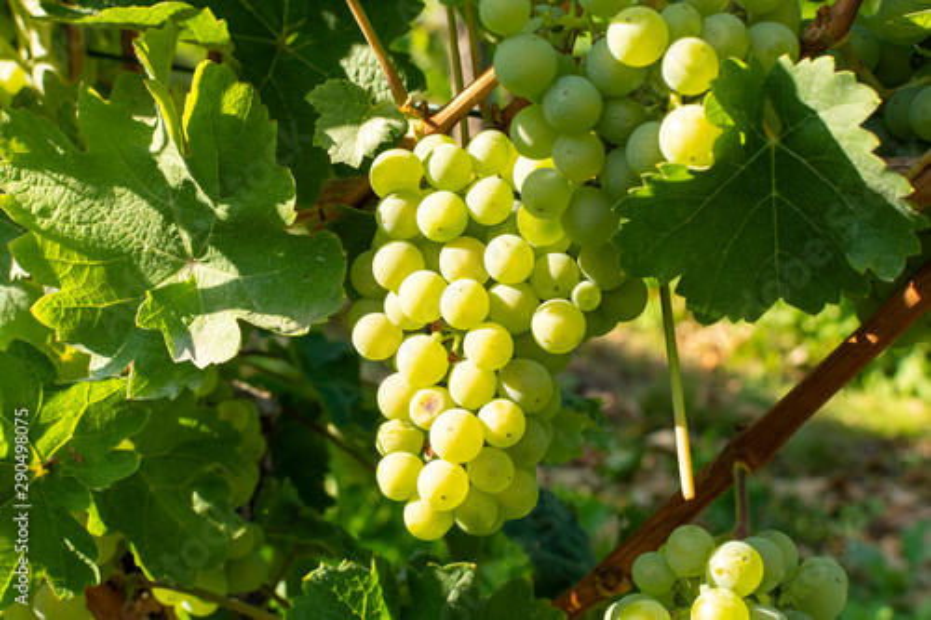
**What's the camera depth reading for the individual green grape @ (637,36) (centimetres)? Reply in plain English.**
Measured from the camera, the individual green grape @ (637,36) is 39cm away.

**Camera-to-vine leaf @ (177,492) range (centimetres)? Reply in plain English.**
The camera is separated from the vine leaf @ (177,492) by 48cm.

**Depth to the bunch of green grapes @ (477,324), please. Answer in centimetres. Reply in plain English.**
From the viewpoint of this photo, the bunch of green grapes @ (477,324) is 42cm away.

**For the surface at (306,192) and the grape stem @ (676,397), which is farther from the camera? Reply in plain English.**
Looking at the surface at (306,192) and the grape stem @ (676,397), the one further back is the surface at (306,192).

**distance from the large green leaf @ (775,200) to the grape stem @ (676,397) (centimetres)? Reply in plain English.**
The grape stem @ (676,397) lies at a distance from the large green leaf @ (775,200) of about 7cm.

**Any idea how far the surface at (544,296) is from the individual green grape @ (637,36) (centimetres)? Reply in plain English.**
The vector from the surface at (544,296) to the individual green grape @ (637,36) has a length of 9cm.

